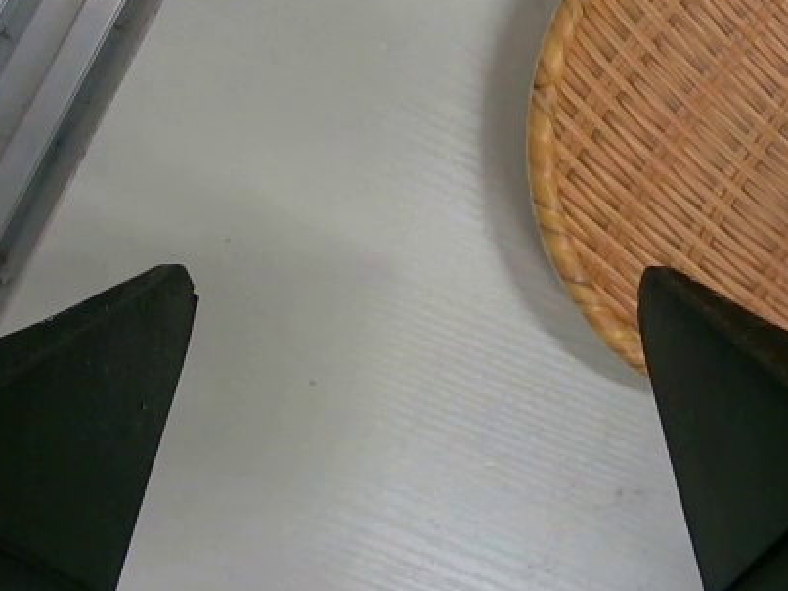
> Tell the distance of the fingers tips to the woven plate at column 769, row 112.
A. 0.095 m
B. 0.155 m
B. 0.155 m
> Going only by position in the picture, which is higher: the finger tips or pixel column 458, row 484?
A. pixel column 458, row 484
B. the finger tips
B. the finger tips
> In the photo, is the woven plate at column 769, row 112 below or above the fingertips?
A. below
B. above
B. above
